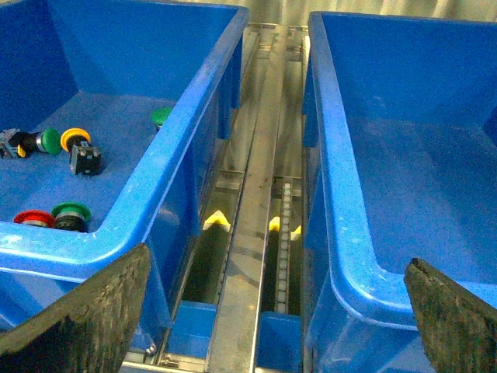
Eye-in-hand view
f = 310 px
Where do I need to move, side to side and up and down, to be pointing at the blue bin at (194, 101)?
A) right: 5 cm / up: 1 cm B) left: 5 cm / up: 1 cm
B) left: 5 cm / up: 1 cm

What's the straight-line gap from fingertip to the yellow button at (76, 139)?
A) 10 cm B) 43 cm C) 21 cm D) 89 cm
B) 43 cm

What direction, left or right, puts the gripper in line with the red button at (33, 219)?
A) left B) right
A) left

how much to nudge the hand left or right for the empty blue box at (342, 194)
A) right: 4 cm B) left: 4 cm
A) right: 4 cm

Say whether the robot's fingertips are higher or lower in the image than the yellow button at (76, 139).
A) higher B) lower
B) lower

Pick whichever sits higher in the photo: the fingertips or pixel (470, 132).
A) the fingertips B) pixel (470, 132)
B) pixel (470, 132)

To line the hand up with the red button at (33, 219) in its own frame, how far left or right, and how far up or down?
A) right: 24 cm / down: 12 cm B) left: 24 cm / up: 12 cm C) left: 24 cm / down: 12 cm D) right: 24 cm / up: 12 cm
C) left: 24 cm / down: 12 cm

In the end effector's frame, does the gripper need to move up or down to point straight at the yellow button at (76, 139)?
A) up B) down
B) down

